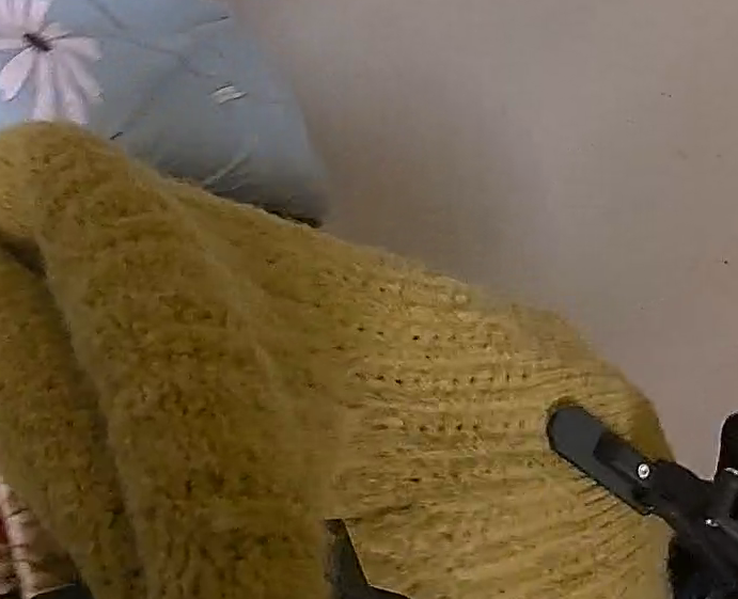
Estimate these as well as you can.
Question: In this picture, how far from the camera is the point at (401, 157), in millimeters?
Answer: Approx. 2021 millimeters.

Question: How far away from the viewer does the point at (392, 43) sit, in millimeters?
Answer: Approx. 2105 millimeters.

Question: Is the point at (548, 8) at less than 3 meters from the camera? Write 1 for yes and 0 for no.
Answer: 1

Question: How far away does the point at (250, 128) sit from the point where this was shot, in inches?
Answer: Approx. 26.6 inches.

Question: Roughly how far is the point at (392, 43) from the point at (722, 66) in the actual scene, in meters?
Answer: Approx. 1.082 meters.

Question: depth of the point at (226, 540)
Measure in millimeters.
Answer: Approx. 79 millimeters.

